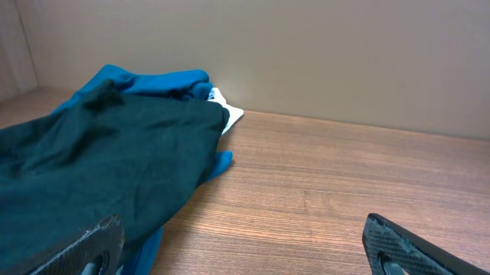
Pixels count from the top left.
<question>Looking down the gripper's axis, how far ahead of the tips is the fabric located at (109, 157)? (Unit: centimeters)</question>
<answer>20.4 centimeters</answer>
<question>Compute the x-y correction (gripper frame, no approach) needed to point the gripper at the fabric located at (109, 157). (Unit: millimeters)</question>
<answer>left 175 millimeters / down 91 millimeters</answer>
